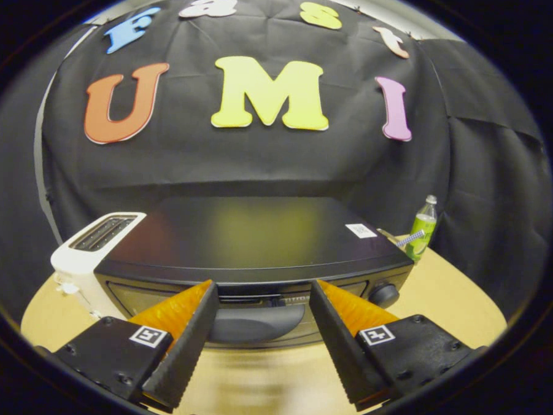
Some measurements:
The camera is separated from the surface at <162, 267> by 13.9 cm.
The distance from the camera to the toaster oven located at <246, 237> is 20.2 cm.
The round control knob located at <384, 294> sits 16.2 cm from the camera.
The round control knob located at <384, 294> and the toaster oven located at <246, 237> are 15.9 cm apart.
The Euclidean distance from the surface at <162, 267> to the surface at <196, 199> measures 19.8 cm.
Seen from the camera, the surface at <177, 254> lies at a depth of 16.0 cm.
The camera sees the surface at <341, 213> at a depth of 28.2 cm.
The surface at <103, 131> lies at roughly 38.2 cm from the camera.
